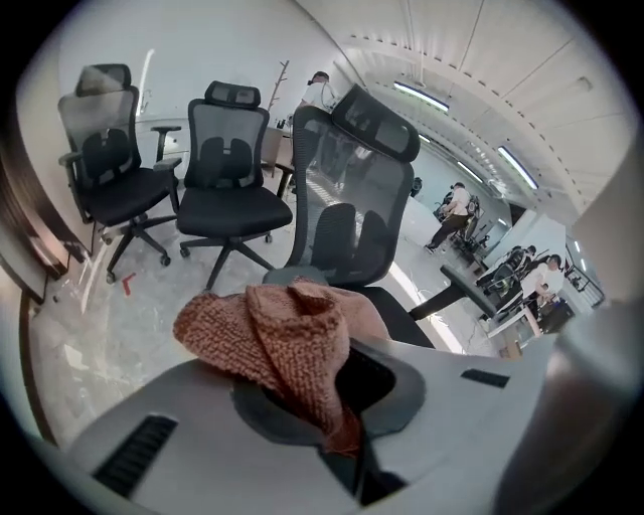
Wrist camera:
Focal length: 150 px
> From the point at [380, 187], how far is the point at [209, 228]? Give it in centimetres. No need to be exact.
around 66 centimetres
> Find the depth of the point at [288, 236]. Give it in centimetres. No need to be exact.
around 140 centimetres
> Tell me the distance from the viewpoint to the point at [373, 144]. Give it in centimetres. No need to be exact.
around 44 centimetres
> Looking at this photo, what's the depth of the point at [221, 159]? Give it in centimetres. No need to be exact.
around 74 centimetres
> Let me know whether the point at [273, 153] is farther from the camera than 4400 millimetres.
no
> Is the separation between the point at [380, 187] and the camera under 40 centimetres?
no
